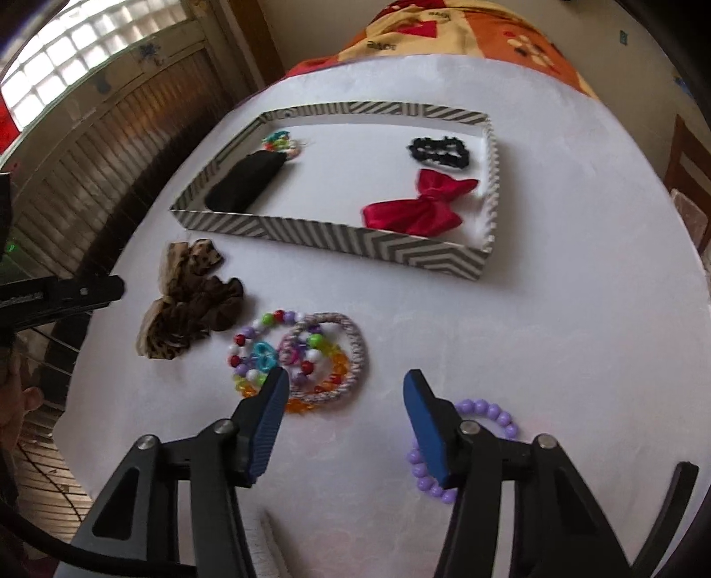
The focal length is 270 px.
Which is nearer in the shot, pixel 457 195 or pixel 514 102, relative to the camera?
pixel 457 195

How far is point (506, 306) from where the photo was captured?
169 mm

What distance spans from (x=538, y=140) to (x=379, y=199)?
0.845 ft

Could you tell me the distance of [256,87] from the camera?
585mm

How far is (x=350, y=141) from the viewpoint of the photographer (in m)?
0.295

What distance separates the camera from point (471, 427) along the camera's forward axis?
0.237 ft

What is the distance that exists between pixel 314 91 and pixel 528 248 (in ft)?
1.315

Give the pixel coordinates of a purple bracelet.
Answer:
(485, 414)

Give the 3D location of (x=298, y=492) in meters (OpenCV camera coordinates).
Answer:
(-0.029, 0.121, 0.143)

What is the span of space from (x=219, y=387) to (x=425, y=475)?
158 millimetres

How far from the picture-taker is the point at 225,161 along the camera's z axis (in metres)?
0.311

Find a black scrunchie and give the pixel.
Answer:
[438,151]

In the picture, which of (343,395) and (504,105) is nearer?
(343,395)

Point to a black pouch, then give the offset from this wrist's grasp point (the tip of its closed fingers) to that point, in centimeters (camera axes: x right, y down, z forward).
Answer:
(245, 185), offset (-10.3, -16.0, 12.2)

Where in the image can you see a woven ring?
(356, 352)

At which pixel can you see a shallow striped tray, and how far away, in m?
(320,238), 0.207 m

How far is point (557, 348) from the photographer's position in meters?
0.147

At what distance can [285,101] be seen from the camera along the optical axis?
364mm

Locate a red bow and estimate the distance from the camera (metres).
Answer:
(418,205), 0.198 metres

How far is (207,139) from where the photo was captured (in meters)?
0.409

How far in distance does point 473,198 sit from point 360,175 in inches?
4.58

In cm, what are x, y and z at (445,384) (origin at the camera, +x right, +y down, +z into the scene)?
(6.4, 5.0, 15.7)

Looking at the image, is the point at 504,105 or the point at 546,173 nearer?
the point at 546,173
